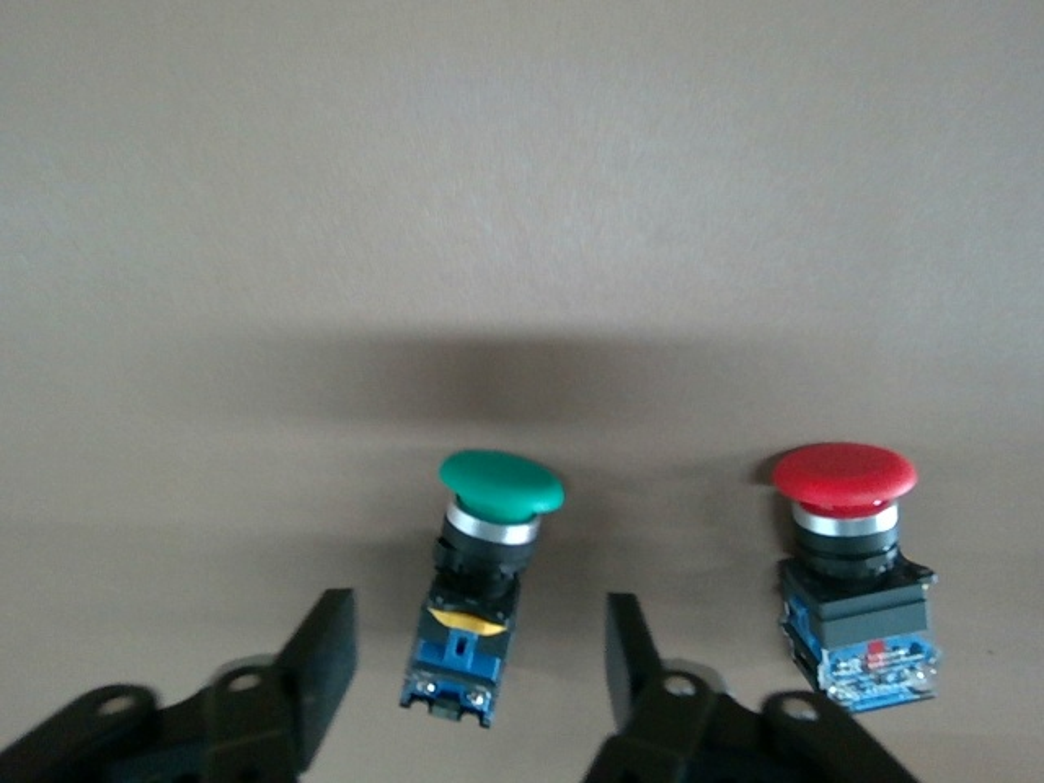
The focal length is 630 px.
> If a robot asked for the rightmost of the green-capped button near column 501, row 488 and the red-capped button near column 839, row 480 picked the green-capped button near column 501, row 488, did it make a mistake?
yes
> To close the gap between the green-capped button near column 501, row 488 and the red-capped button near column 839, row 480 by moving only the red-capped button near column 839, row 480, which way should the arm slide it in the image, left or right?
left
